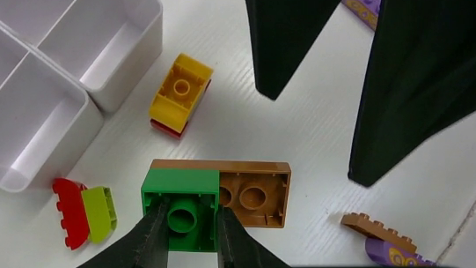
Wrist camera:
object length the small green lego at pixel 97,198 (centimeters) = 4.5
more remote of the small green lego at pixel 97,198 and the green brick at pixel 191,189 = small green lego
